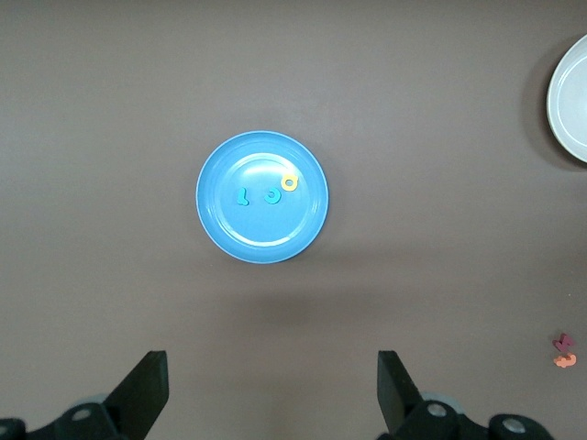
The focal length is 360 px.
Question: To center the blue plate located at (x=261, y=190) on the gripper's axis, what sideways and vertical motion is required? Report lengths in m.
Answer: 0.043 meters to the left, then 0.080 meters up

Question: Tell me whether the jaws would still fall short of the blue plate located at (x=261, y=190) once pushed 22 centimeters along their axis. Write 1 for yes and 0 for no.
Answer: 1

